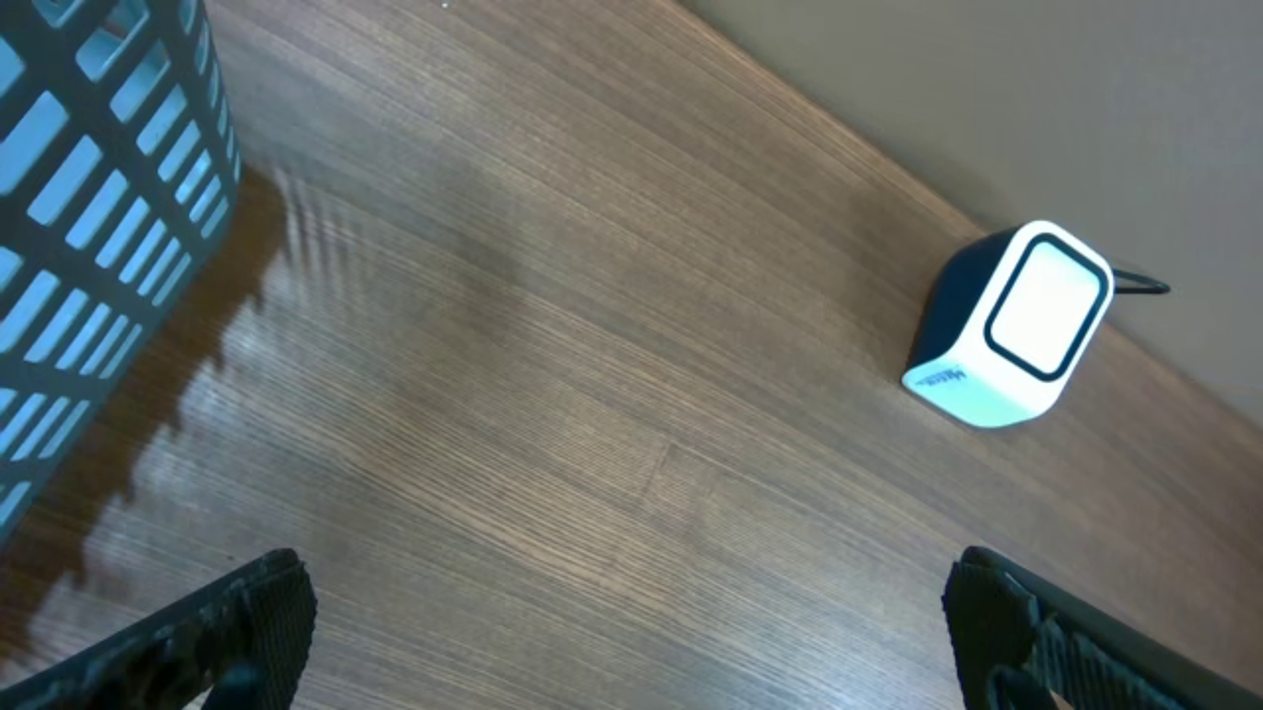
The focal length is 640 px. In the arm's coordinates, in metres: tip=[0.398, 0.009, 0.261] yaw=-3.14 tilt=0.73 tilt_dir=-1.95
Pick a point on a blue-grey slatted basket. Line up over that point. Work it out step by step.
Blue-grey slatted basket: pixel (121, 160)
Where the gripper would land: (470, 517)
Offset right in the picture ≈ -0.128 m
Offset up in the picture ≈ 0.114 m
Picture right, in the arm's axes = (cos(yaw), sin(yaw)) = (cos(-3.14), sin(-3.14)) = (-1.000, -0.002)
Picture up, in the arm's axes = (-sin(yaw), cos(yaw)) = (0.002, -1.000)
Move = offset right × picture right + offset up × picture up = -0.128 × (-1.000, -0.002) + 0.114 × (0.002, -1.000) = (0.128, -0.114) m
Target = tip + move = (0.398, 0.009) + (0.128, -0.114) = (0.526, -0.105) m
Length of the move = √(0.128² + (-0.114)²) = 0.171 m
Lined up before the move (within 0.02 m)? 0.171 ≥ 0.02, so no
